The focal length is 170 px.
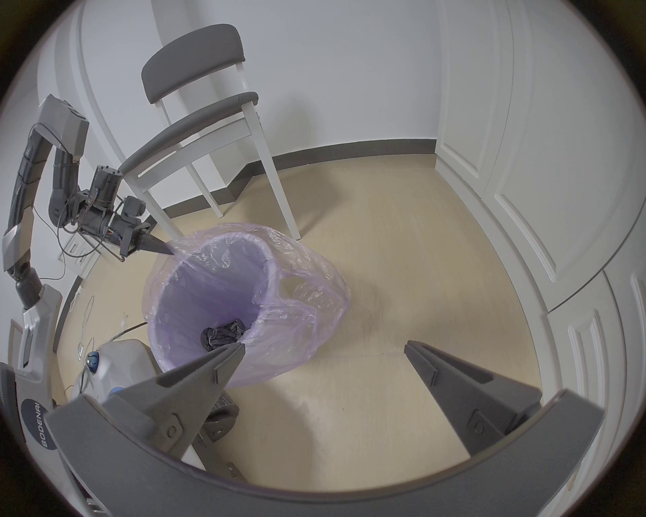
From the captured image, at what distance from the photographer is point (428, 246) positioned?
0.473 m

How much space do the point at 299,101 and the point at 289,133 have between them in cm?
18.4

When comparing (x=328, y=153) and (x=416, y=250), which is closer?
(x=416, y=250)

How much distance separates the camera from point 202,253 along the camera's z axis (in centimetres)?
27.4

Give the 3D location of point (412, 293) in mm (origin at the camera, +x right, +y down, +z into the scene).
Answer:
(223, 84, 400)

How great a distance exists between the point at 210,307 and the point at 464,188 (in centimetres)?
88.4

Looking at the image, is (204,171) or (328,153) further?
(328,153)

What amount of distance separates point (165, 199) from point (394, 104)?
1421mm

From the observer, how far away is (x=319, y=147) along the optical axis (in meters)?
0.882

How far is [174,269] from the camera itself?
0.830 ft

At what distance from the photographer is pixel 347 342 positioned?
36.2 cm

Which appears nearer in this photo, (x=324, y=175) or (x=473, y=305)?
(x=473, y=305)

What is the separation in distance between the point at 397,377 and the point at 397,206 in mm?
547

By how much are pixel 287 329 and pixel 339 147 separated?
3.268 ft

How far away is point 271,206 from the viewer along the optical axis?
0.748 metres

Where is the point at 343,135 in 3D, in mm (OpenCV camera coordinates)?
(115, -670, 820)

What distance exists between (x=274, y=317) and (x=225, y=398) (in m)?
0.265

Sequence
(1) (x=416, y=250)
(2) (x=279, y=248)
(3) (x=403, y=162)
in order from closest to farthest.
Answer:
(2) (x=279, y=248), (1) (x=416, y=250), (3) (x=403, y=162)

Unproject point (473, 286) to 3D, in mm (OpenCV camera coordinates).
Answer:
(400, 73, 369)

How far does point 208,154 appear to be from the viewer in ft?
2.157

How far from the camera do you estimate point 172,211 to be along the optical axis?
0.906 meters

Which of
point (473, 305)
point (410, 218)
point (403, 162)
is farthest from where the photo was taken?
point (403, 162)

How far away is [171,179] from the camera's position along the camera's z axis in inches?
29.11
